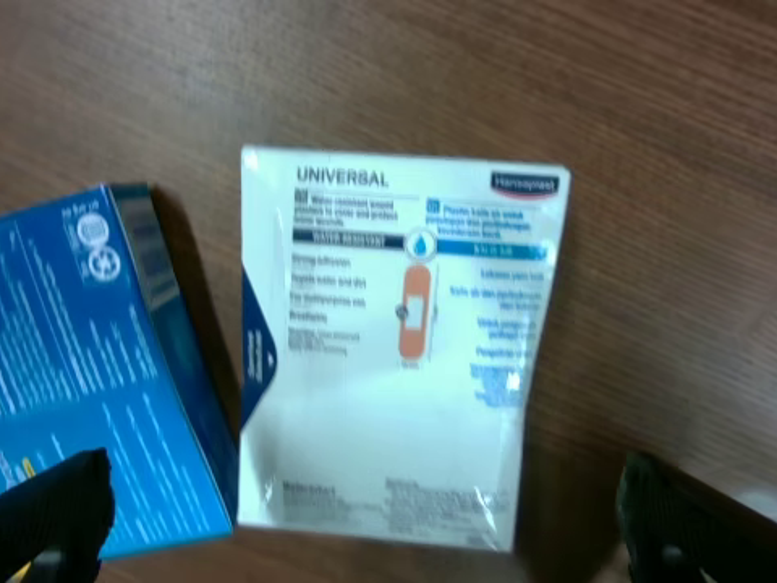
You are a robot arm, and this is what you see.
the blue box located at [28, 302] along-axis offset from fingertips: 6.0 centimeters.
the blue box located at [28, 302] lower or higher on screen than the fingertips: Higher.
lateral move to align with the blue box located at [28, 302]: Left: 9.6 centimeters.
